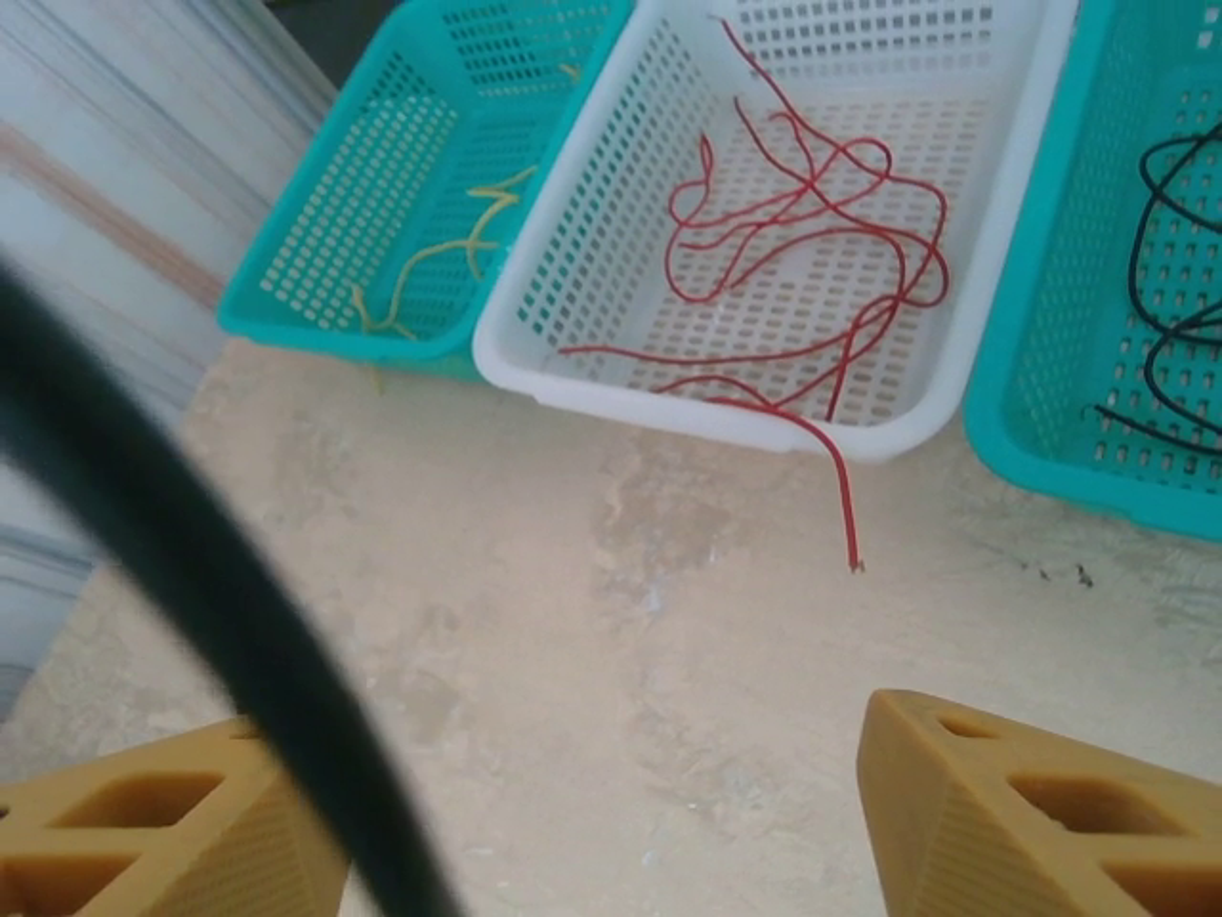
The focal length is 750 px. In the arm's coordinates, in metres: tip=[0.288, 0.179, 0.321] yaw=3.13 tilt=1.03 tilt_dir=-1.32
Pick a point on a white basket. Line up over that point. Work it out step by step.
White basket: pixel (764, 426)
Going straight down, the gripper lands at: (883, 831)
Error right in the picture ≈ -0.013 m
Error up in the picture ≈ 0.157 m
Picture right, in the arm's axes = (cos(yaw), sin(yaw)) = (cos(3.13), sin(3.13)) = (-1.000, 0.012)
Picture up, in the arm's axes = (-sin(yaw), cos(yaw)) = (-0.012, -1.000)
Move = error right * picture right + error up * picture up = -0.013 * (-1.000, 0.012) + 0.157 * (-0.012, -1.000) = (0.011, -0.157) m
Goal = tip + move = (0.288, 0.179) + (0.011, -0.157) = (0.299, 0.022) m
Distance to move = sqrt(0.011^2 + (-0.157)^2) = 0.157 m
Already lined up (within 0.02 m)? 0.157 >= 0.02, so no
